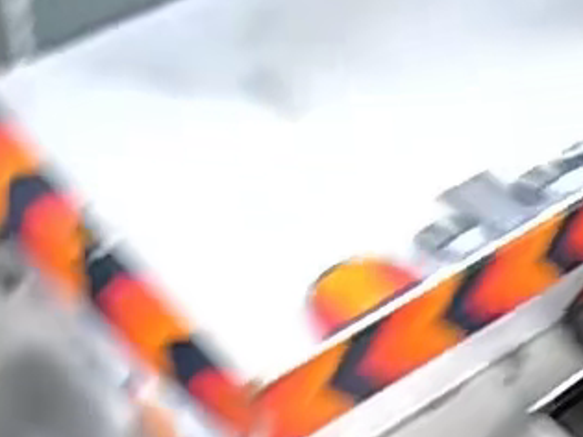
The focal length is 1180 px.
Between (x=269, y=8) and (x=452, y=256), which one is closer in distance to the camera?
(x=452, y=256)

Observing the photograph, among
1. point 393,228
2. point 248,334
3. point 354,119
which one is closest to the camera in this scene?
point 248,334

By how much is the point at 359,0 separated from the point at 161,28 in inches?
4.02

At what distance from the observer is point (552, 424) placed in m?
0.58

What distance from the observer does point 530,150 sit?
1.744ft

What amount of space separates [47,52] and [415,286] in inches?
8.48

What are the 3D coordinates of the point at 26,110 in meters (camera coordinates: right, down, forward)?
(-0.119, -0.049, 0.527)

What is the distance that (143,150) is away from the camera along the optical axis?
1.694ft

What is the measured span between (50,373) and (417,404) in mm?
187

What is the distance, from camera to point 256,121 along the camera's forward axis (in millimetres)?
542

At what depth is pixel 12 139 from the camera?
518 millimetres

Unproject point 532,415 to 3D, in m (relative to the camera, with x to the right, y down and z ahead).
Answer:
(0.118, 0.097, 0.587)

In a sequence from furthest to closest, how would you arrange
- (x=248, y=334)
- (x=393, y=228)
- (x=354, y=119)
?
(x=354, y=119)
(x=393, y=228)
(x=248, y=334)

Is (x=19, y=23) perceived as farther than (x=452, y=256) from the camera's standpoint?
Yes

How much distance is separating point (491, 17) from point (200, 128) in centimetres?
16.5

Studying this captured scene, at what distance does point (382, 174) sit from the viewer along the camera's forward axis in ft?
1.70

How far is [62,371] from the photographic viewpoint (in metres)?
0.61

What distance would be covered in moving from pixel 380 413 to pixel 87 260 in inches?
6.90

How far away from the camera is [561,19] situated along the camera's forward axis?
0.60m

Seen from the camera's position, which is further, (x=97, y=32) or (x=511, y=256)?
(x=97, y=32)

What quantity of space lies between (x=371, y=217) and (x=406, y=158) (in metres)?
0.04

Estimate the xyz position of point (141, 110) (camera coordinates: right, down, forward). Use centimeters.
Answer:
(-6.9, -4.9, 53.7)

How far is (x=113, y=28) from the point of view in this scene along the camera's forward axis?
579 mm
